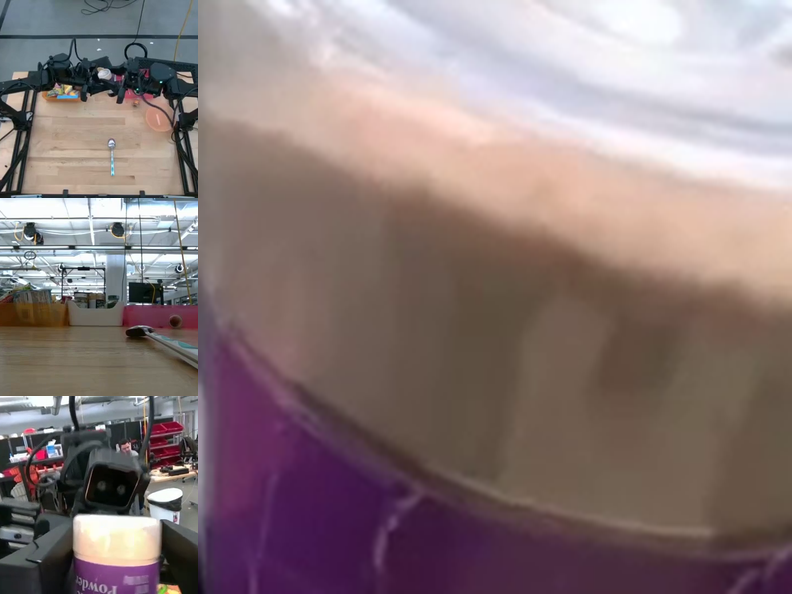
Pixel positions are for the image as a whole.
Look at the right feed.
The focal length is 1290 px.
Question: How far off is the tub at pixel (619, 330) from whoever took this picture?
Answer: Looks like 57mm.

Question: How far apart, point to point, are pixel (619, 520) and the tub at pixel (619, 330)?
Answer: Best guess: 12mm.

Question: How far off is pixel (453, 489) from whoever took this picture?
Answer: The depth is 63mm.

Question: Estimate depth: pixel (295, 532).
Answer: The depth is 69mm.

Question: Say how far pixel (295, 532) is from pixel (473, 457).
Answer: That's roughly 13mm.

